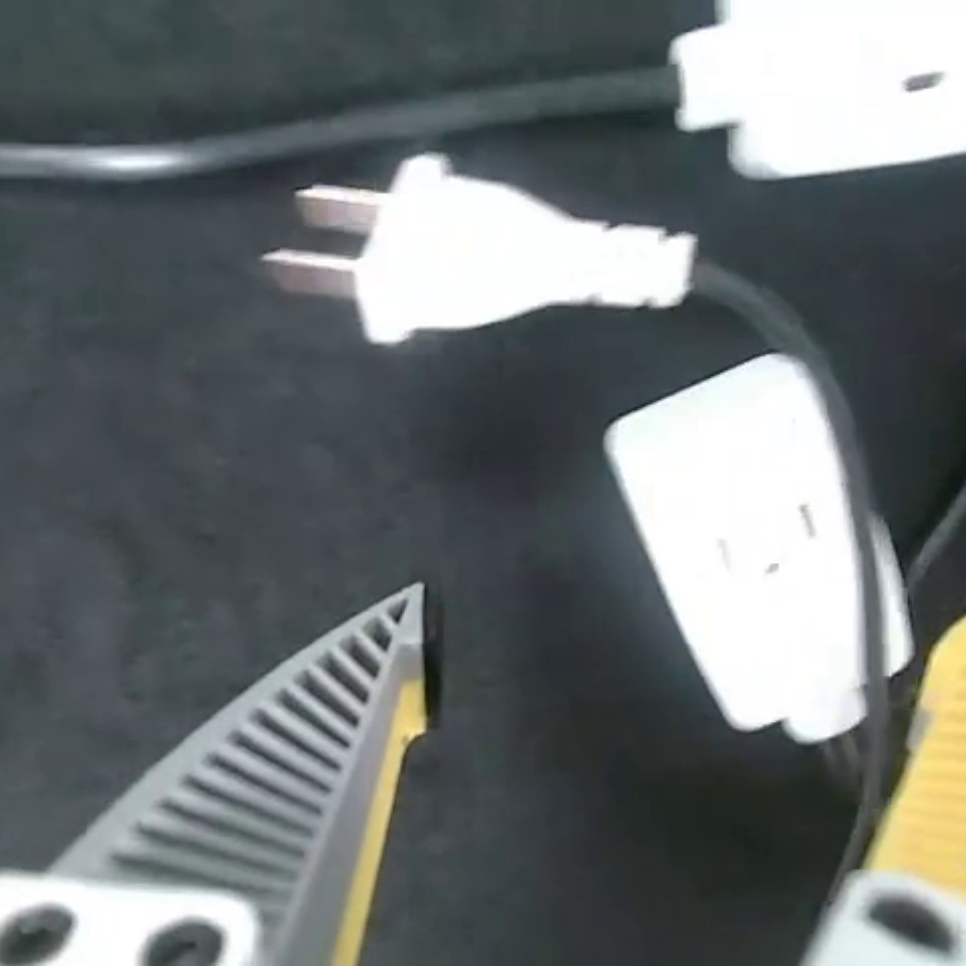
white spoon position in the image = No white spoon in this image.
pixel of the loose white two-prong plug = (467, 250)
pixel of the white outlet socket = (767, 532)
